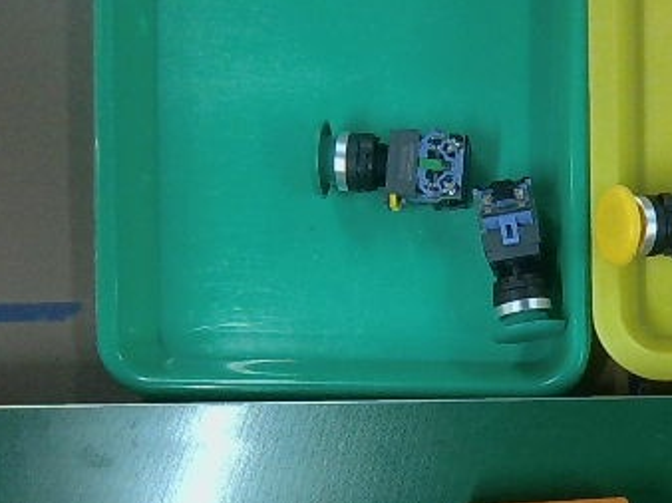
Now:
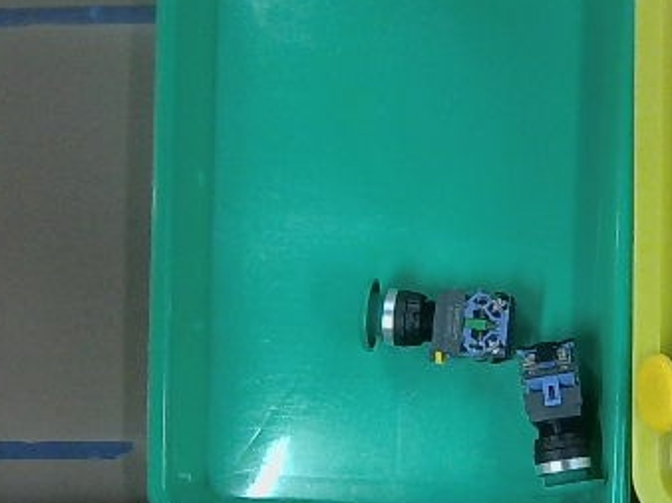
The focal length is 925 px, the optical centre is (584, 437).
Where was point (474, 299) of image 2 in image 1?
[427, 138]
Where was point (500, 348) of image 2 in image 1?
[455, 190]
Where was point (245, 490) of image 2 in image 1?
[199, 347]
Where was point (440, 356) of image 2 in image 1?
[395, 200]
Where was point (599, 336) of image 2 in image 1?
[556, 182]
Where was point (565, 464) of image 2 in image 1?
[525, 303]
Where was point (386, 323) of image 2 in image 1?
[339, 165]
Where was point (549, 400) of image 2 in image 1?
[507, 239]
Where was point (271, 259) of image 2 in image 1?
[218, 108]
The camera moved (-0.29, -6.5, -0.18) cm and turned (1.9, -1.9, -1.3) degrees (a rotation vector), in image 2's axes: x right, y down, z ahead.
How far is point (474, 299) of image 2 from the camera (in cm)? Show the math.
Match in image 1: (427, 138)
Lens distortion: small
With the camera's turn undone = (427, 138) rotated by (-1.9, 1.9, 1.3) degrees = (466, 170)
Shift in y = 170 - 299 = -129 px
Pixels from centre = 170 - 437 = -267 px
Depth = (focal length * move down - pixels from centre * move ahead) / shift = (925 * (-6.5) - (-267) * (-0.18)) / (-129) = (-6012.5 - 48.06) / (-129) = -6060.56 / (-129) = 47.0 cm
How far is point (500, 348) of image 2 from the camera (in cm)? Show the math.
Match in image 1: (455, 190)
Lens distortion: small
With the camera's turn undone = (455, 190) rotated by (-1.9, 1.9, 1.3) degrees = (492, 221)
Shift in y = 221 - 348 = -127 px
Pixels from centre = 221 - 437 = -216 px
Depth = (focal length * move down - pixels from centre * move ahead) / shift = (925 * (-6.5) - (-216) * (-0.18)) / (-127) = (-6012.5 - 38.88) / (-127) = -6051.38 / (-127) = 47.6 cm
